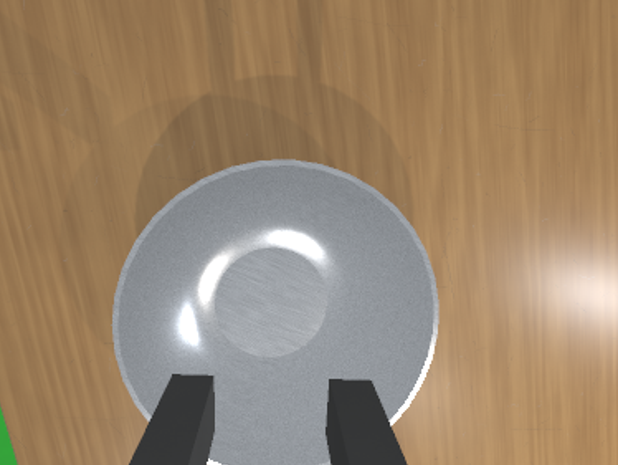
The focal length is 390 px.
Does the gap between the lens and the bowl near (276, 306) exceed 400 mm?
Nope.
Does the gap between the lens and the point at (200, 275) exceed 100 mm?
Yep.
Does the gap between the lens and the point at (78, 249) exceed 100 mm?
Yep.
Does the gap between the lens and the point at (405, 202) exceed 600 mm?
Nope.
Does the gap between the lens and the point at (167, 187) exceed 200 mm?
Yep.
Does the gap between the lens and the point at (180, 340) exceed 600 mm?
Nope.
